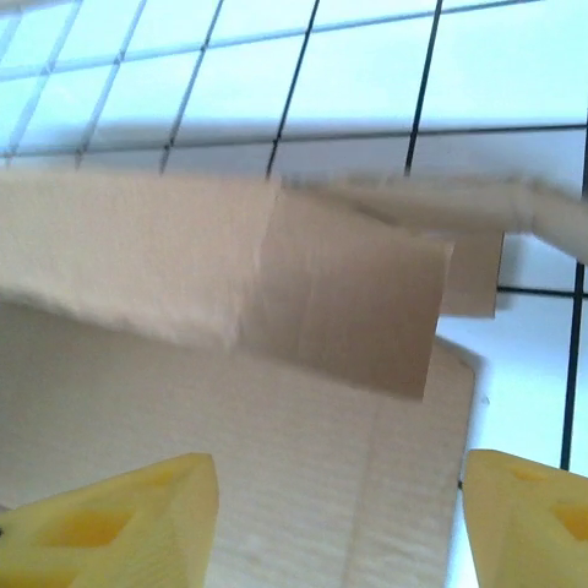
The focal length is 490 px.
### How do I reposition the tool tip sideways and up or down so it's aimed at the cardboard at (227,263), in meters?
left by 0.029 / up by 0.024

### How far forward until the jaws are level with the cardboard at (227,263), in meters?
0.049

